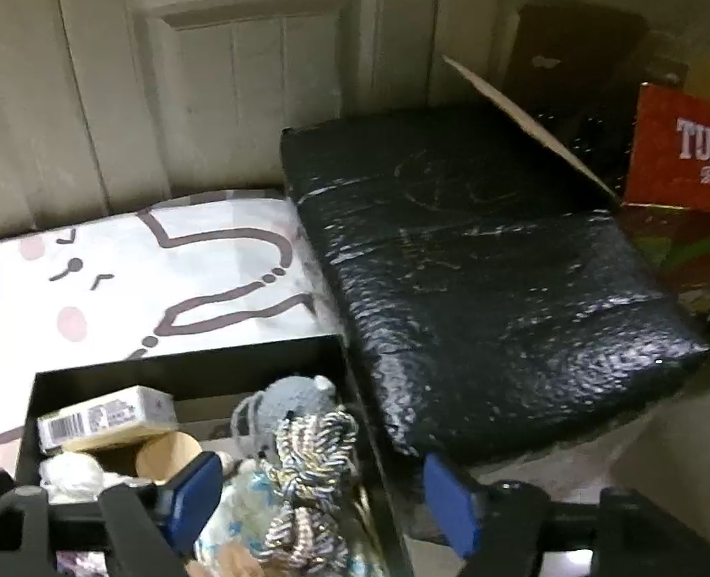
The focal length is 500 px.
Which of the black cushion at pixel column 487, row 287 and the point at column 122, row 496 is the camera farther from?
black cushion at pixel column 487, row 287
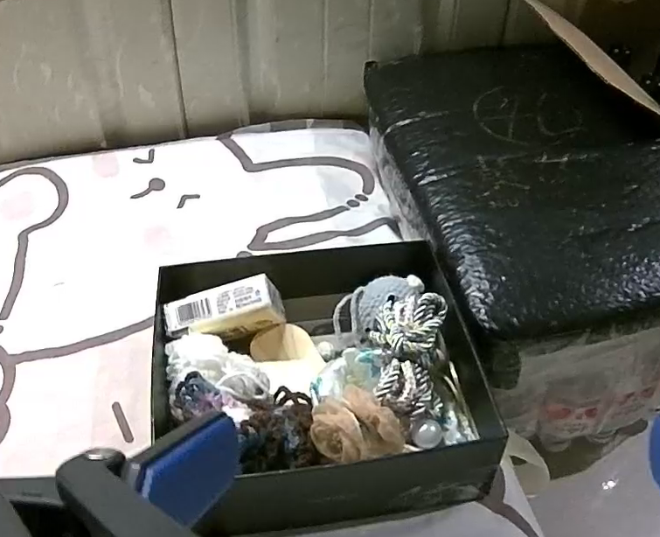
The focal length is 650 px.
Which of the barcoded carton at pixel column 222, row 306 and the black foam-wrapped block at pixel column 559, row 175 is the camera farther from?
black foam-wrapped block
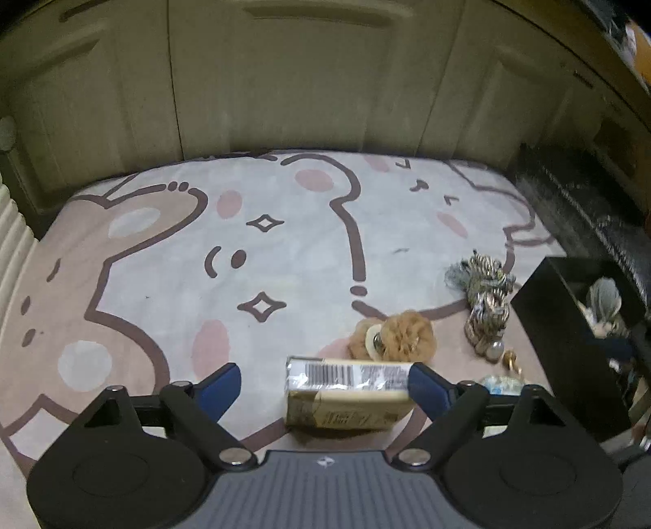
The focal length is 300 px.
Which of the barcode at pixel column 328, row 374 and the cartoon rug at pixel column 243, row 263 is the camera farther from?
cartoon rug
